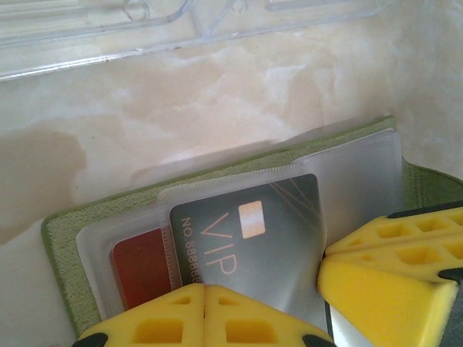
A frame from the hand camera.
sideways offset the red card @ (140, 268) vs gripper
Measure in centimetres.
Roughly 2 centimeters left.

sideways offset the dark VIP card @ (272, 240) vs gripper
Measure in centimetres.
Roughly 2 centimeters right.

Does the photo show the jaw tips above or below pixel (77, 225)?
In the photo, the jaw tips are below pixel (77, 225).

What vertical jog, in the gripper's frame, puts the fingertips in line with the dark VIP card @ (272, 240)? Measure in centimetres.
Target offset 1 centimeter up.

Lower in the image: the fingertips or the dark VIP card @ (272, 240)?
In the image, the fingertips appear lower than the dark VIP card @ (272, 240).

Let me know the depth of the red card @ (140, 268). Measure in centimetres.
I'd say 9 centimeters.

